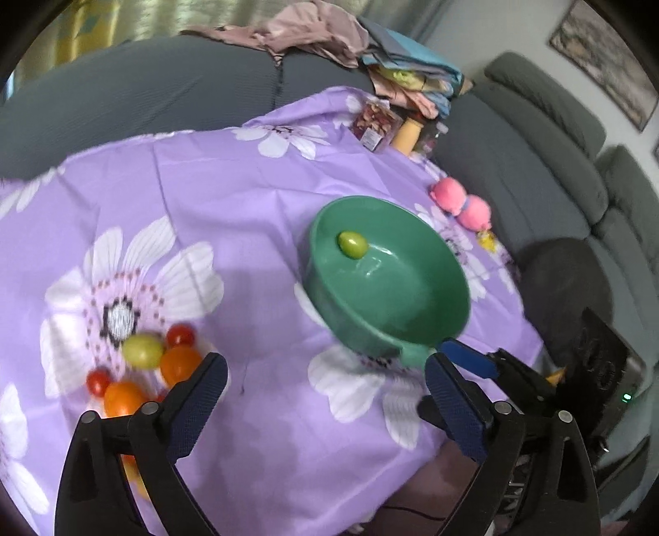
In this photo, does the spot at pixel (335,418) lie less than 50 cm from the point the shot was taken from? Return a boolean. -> True
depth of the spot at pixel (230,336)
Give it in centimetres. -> About 23.0 cm.
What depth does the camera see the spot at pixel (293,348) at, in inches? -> Somewhere near 9.0 in.
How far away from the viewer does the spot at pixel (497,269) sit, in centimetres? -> Maybe 56.1 cm.
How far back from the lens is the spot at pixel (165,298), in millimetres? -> Looks like 216 mm.
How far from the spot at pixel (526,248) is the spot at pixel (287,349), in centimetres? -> It comes to 72.1 cm.
